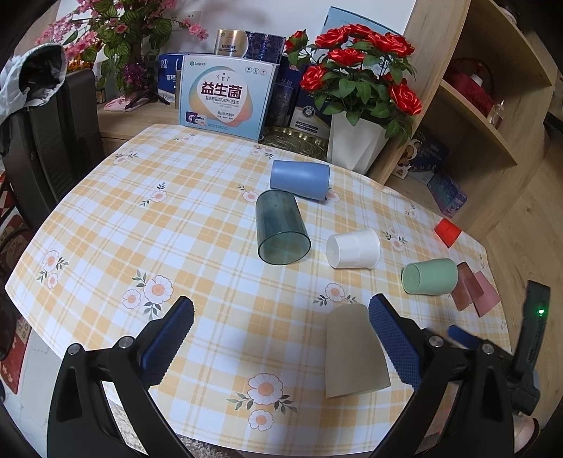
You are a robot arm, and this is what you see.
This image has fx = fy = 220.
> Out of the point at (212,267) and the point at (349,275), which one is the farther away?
The point at (349,275) is more distant.
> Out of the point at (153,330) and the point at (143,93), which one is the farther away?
The point at (143,93) is more distant.
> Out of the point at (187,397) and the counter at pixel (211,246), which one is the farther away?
The counter at pixel (211,246) is more distant.
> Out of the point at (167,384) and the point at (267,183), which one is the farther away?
The point at (267,183) is more distant.
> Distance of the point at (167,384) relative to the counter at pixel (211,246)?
Around 196 mm, point to point.
